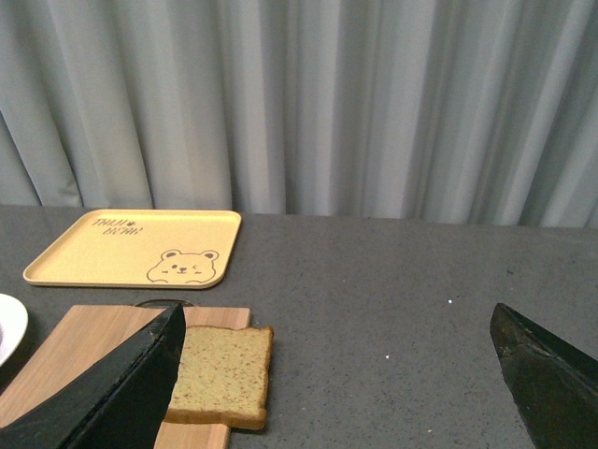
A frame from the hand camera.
Input: Point (305,44) farther than point (323,317) by? (in cm) Digits only.
Output: 12.4
Input: Is point (132,231) nearer to the point the photo was taken from than point (8,271)? (Y/N)
Output: N.
Input: If I'm looking through this camera, how far away is point (361,95)? (in cm) Digits only.
Output: 66.6
